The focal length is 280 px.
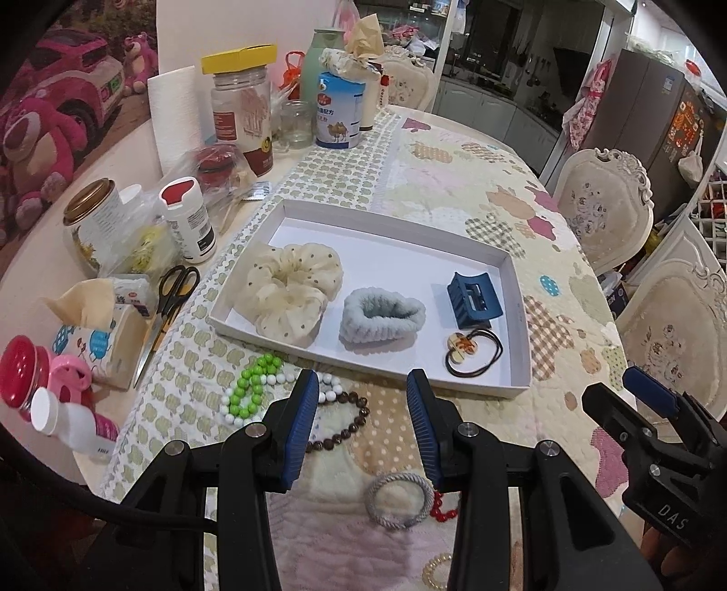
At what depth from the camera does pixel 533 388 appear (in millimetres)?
278

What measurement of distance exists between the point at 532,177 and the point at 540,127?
7.210 ft

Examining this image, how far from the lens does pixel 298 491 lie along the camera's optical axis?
0.198 m

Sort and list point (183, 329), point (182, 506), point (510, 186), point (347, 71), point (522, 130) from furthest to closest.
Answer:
1. point (522, 130)
2. point (510, 186)
3. point (347, 71)
4. point (183, 329)
5. point (182, 506)

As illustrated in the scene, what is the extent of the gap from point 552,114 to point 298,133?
3044mm

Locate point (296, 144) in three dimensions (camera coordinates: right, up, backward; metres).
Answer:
(-0.148, 0.358, -0.537)

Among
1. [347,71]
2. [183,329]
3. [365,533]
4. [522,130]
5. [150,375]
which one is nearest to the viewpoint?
[365,533]

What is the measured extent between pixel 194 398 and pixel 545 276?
52.2 centimetres

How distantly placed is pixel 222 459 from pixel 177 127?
467mm

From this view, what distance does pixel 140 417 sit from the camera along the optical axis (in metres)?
0.202

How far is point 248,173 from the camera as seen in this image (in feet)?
1.257

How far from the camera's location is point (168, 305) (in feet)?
0.903

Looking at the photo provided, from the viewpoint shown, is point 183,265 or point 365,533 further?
point 183,265

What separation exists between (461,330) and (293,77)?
2.444ft

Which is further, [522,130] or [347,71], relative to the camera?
[522,130]

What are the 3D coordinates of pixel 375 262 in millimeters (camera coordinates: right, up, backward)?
(15, 55, -354)

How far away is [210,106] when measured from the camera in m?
0.337

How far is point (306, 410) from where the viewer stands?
9.9 centimetres

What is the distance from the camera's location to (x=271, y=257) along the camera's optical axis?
11.30 inches

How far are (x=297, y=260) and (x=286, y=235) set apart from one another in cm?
8.5

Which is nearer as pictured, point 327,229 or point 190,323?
point 190,323

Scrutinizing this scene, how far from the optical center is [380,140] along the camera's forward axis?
603mm

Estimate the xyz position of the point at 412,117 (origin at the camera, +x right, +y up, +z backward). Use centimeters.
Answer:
(16.5, 63.4, -78.0)
